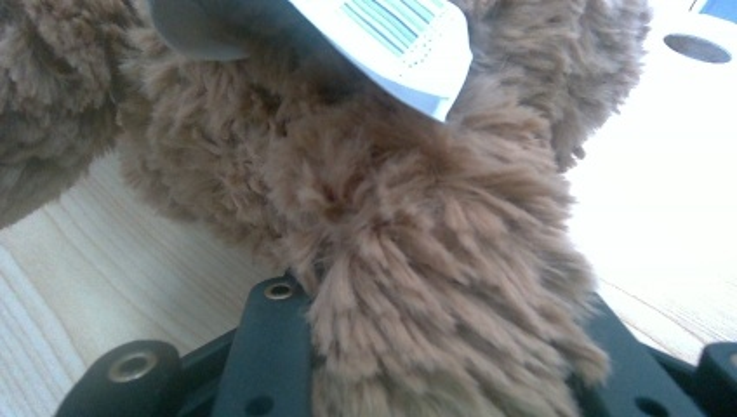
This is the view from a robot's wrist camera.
Prompt: Give me the depth of the furry limb located at <409, 287>. Tell me briefly.
Response: Depth: 0.064m.

Prompt: Looking at this photo, what's the depth of the spot at <21, 247>? Tell me briefly.
Response: Estimated at 0.143m.

Prompt: Let me know the depth of the spot at <214, 106>. Tell me briefly.
Response: Somewhere near 0.085m.

Prompt: Does the spot at <258, 289> sit beyond the 0.1m mark from the camera? Yes or no?
Response: no

Prompt: Can you see whether the spot at <143, 240> or the spot at <416, 254> is farther from the camera? Answer in a sentence.
Response: The spot at <143, 240> is more distant.

